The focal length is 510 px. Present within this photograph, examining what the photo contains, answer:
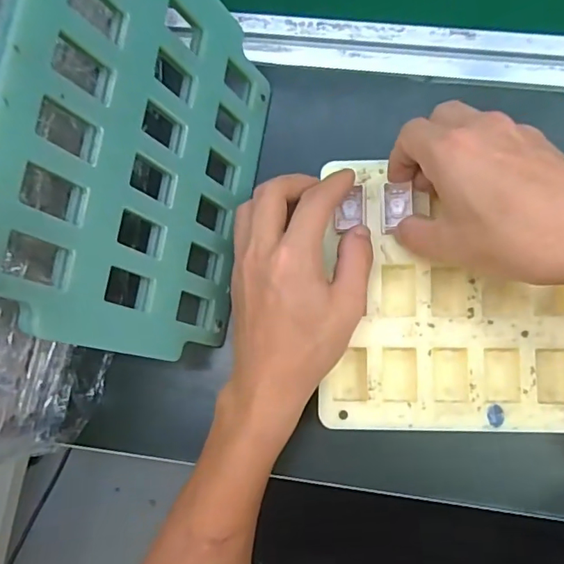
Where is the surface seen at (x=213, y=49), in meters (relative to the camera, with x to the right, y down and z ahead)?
(-0.042, -0.146, 0.338)

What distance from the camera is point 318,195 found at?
29.8cm

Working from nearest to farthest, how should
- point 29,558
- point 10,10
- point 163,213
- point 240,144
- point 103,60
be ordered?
point 10,10 → point 103,60 → point 163,213 → point 240,144 → point 29,558

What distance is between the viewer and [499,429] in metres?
0.301

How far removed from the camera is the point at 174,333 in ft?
1.032

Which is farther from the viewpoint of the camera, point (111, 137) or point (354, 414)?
point (354, 414)

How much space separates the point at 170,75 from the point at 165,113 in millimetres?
23

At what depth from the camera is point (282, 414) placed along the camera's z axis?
289mm

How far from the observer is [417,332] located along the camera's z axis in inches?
12.61

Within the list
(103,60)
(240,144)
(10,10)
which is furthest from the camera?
(240,144)

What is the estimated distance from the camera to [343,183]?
317 millimetres

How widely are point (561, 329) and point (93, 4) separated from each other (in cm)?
31.8

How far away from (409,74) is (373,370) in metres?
0.221

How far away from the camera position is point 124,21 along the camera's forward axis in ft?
0.918

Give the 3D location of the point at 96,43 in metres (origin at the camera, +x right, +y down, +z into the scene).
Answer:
(-0.091, -0.116, 0.266)

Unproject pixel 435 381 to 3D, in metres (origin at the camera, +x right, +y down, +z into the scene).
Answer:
(0.099, 0.065, 0.317)

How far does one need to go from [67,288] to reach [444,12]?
58.4 cm

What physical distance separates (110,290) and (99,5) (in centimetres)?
14.1

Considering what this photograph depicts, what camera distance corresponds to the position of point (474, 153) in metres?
0.253

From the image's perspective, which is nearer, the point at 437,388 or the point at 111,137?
the point at 111,137

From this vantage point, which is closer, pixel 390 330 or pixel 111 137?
pixel 111 137

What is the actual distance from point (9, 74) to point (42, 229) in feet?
0.213

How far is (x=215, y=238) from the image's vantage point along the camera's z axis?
351 millimetres
